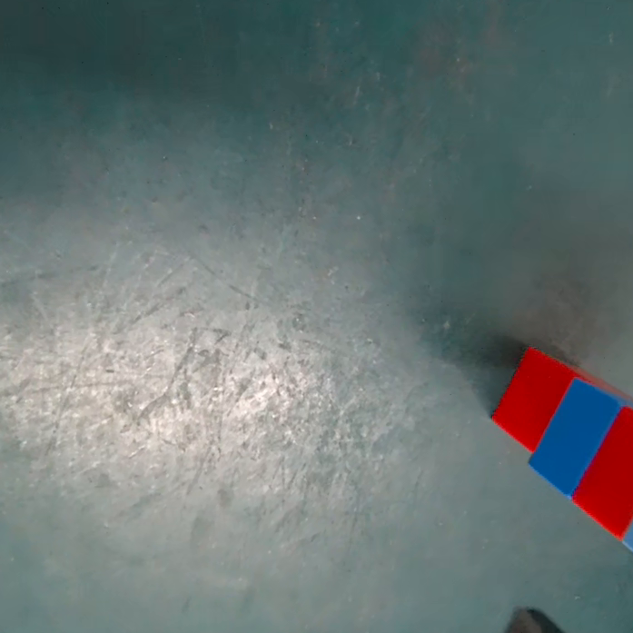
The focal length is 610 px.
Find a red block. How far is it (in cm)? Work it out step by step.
Position in the image: (538, 387)
Opposite edges: (510, 435), (554, 359)
Size in the image = sqrt((554 - 510)^2 + (435 - 359)^2) = 88 px
True size: about 3.1 cm
Distance = focal length * true size / size in the image = 610 * 3.1 / 88 = 21.5 cm
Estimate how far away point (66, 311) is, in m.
0.18
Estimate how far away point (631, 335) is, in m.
0.24
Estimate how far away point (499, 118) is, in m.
0.20
